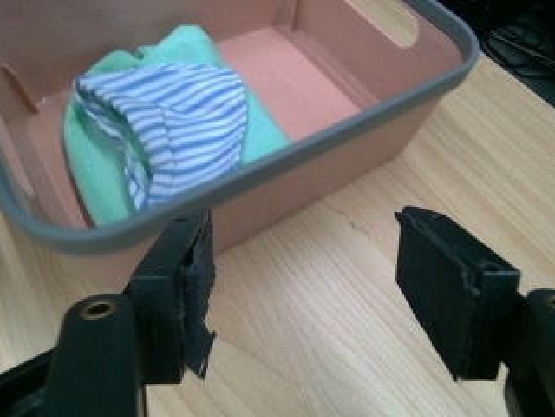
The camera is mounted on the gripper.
Estimate how far from the lens the green cloth near 94,148 is.
Answer: 25.3 cm
Compute the depth of the striped cloth near 169,119 in camera coordinates.
Answer: 24.3 cm
How far off is the striped cloth near 169,119 from the green cloth near 94,148?
Answer: 5.7 cm
I wonder if the spot at pixel 229,178 is further away from the camera than the spot at pixel 33,284.
Answer: no
Looking at this photo, what's the depth of the spot at pixel 262,324?
Answer: 21.6 cm
Is the spot at pixel 398,296 more than 40 cm from where the picture was taken?
Answer: no
Which object has the greater depth, the spot at pixel 496,337 or the spot at pixel 70,245?
Answer: the spot at pixel 70,245
